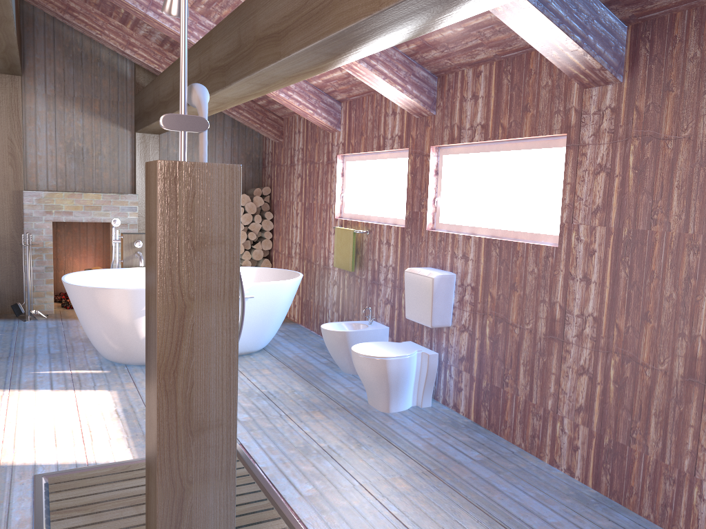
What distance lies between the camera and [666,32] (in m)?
2.61

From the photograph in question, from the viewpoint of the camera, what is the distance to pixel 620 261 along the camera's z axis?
2841 millimetres

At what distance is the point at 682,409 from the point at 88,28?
5.93m

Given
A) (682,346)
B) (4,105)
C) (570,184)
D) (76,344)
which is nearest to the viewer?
(682,346)

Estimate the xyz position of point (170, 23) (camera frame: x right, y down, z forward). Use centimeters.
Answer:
(-143, -190, 480)

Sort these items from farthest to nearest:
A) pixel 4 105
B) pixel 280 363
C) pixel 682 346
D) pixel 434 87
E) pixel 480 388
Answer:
pixel 4 105 → pixel 280 363 → pixel 434 87 → pixel 480 388 → pixel 682 346

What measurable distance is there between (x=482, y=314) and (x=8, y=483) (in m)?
2.66

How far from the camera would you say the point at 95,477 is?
2.91 meters

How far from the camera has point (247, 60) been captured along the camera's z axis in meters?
3.17

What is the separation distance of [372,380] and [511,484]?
3.75 ft

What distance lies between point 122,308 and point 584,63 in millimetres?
3461

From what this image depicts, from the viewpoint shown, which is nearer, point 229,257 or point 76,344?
point 229,257

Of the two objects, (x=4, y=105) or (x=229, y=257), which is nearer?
(x=229, y=257)

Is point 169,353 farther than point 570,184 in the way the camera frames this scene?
No

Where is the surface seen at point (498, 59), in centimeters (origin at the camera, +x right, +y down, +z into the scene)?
(85, -120, 357)

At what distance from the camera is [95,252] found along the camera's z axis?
26.0 feet

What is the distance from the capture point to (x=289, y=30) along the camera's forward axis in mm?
2644

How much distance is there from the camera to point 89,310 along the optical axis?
4.53 metres

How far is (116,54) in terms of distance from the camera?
21.9 ft

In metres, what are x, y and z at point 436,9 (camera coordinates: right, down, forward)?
(0.26, -0.79, 1.90)

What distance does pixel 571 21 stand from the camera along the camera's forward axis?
104 inches

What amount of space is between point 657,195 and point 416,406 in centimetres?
211

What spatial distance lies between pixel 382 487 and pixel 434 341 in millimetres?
1463
